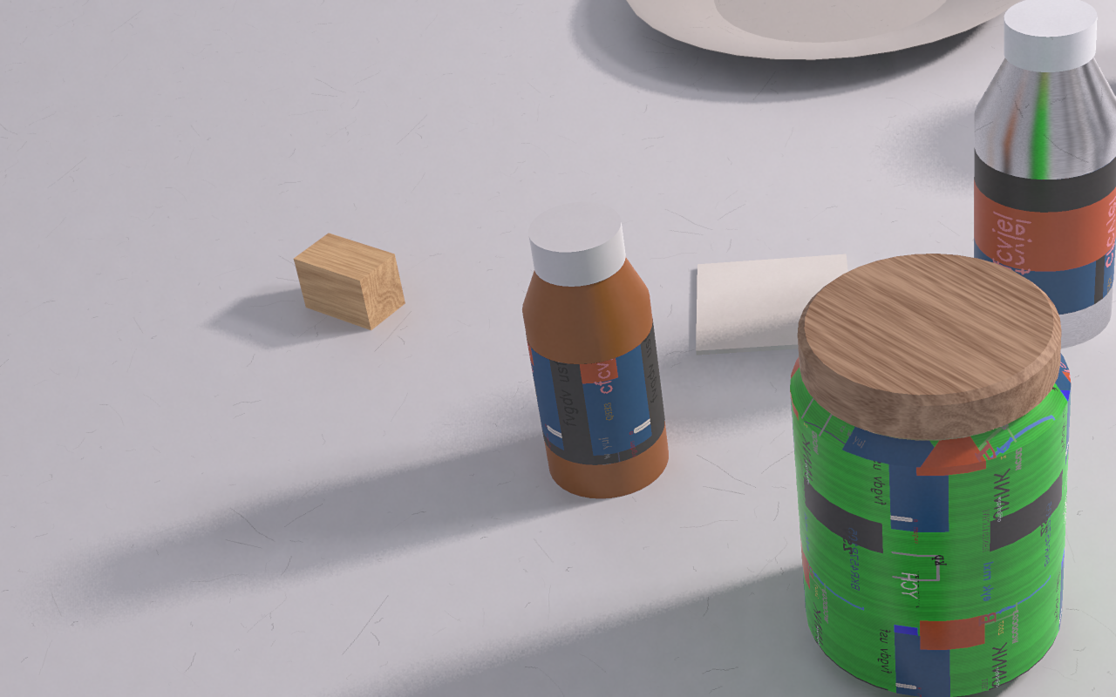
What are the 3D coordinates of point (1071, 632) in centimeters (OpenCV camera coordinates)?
(15.3, 8.5, 54.9)

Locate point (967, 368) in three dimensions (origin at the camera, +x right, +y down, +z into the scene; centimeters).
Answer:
(10.6, 0.5, 47.7)

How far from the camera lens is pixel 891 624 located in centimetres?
51.6

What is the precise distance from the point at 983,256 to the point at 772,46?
23.1 centimetres

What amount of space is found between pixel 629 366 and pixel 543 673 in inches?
4.10

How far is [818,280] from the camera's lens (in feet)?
2.341

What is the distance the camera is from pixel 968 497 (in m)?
0.484

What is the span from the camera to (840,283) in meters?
0.516

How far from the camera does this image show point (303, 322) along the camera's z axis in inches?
29.12

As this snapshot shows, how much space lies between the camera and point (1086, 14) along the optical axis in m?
0.611

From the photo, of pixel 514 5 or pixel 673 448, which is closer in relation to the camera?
pixel 673 448

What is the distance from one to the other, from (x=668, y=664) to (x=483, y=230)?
272mm

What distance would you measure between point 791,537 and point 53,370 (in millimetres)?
313

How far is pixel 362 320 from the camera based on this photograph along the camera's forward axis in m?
0.729

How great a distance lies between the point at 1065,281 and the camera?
2.117ft

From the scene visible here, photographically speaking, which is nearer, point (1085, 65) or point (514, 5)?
point (1085, 65)

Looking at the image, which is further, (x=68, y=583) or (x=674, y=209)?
(x=674, y=209)
